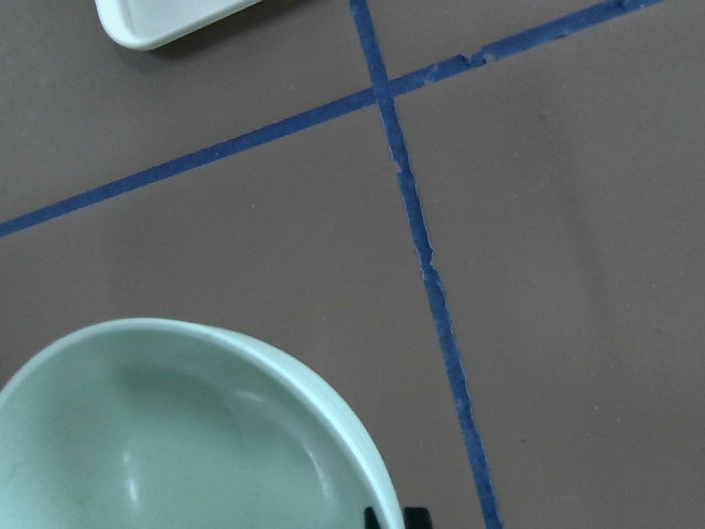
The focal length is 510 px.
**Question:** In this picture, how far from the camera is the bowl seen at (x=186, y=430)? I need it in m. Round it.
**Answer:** 0.19m

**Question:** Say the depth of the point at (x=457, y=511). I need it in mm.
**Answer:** 300mm

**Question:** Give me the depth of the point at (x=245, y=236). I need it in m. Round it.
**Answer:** 0.33m

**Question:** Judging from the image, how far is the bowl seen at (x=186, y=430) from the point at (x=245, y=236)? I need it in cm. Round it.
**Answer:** 16cm

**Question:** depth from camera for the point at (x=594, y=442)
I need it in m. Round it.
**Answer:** 0.28m

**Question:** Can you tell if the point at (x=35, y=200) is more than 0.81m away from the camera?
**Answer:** no

